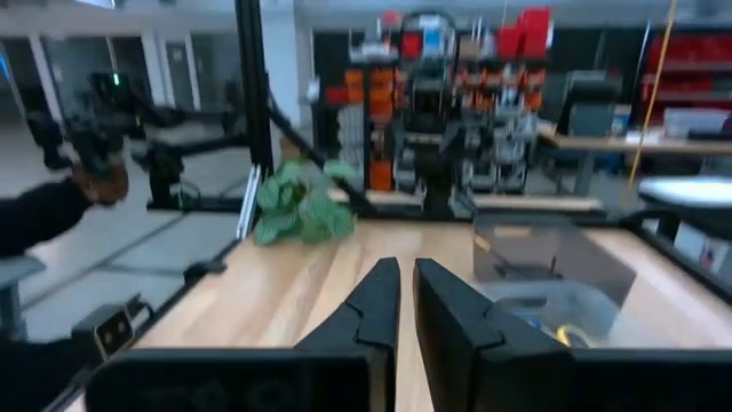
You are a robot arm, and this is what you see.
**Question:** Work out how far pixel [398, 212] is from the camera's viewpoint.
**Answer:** Around 76.4 cm.

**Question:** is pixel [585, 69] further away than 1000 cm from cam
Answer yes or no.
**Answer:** no

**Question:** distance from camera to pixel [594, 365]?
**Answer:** 3.3 cm.

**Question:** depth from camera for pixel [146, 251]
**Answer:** The depth is 244.4 cm.

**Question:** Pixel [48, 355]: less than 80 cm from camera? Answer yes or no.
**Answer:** yes

